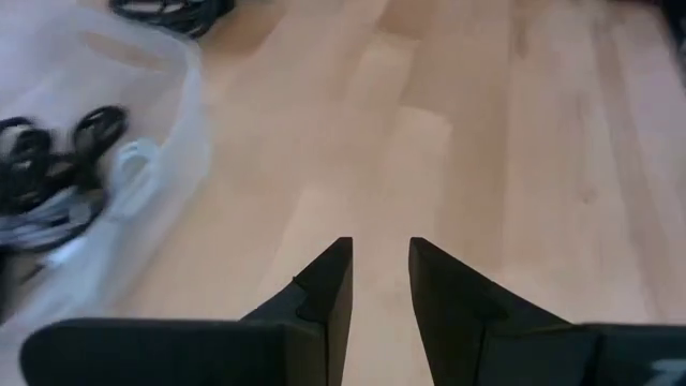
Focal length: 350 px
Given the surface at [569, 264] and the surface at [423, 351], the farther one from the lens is the surface at [569, 264].
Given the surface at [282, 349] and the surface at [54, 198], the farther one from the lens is the surface at [54, 198].
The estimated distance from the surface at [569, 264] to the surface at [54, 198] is 34.0 centimeters.
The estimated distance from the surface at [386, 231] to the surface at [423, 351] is 7.8 centimeters.
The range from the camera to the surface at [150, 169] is 24.5 centimeters.
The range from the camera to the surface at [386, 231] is 23.8 centimeters.
